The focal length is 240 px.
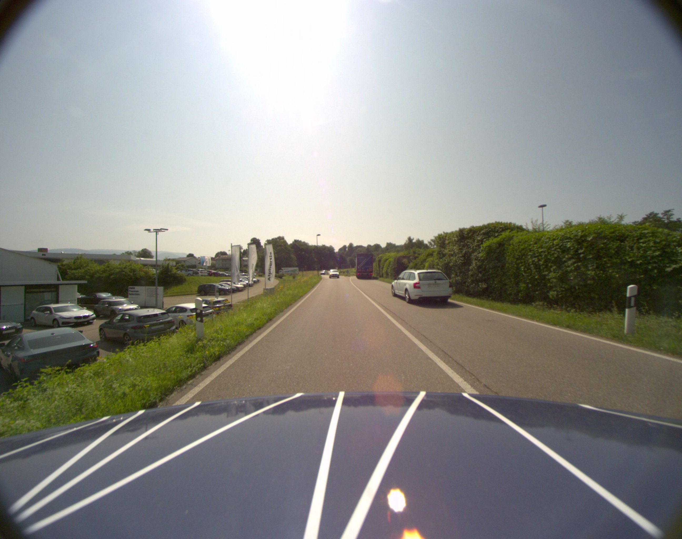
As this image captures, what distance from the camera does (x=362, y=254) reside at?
3747cm

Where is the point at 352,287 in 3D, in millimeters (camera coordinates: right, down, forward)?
(914, 1348, 21870)

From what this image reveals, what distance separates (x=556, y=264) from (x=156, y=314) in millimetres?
16225

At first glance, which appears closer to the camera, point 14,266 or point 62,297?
point 62,297

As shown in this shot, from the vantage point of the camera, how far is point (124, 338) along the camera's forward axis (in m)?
11.0

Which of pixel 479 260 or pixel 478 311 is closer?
pixel 478 311

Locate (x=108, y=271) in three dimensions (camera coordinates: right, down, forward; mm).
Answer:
(-35062, -117, 35971)

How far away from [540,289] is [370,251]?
29817 millimetres

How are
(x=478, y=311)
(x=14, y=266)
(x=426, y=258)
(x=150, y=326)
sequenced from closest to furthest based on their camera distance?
(x=478, y=311), (x=150, y=326), (x=426, y=258), (x=14, y=266)

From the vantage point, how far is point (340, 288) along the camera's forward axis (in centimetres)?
2073

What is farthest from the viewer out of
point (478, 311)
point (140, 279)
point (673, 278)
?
point (140, 279)

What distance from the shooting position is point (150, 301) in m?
23.4

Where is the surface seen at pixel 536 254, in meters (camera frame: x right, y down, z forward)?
(6.49, -0.59, 8.03)

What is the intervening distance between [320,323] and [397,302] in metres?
5.31

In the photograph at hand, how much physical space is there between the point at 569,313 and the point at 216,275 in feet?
181

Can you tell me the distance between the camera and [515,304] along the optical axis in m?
8.94

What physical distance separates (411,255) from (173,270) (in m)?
35.8

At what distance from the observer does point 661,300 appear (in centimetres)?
534

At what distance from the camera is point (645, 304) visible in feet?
20.1

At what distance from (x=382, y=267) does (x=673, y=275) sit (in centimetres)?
3240

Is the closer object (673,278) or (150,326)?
(673,278)

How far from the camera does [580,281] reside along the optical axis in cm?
663

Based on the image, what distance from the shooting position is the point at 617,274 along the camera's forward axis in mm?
5940
